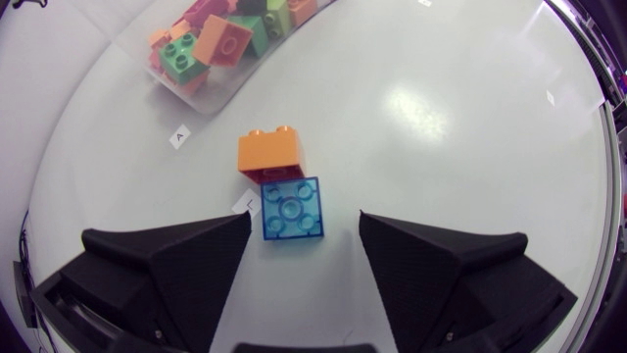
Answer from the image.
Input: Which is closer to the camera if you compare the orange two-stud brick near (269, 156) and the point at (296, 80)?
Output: orange two-stud brick near (269, 156)
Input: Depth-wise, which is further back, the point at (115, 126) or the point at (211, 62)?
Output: point at (115, 126)
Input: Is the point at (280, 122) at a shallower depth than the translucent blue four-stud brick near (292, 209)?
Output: Nope.
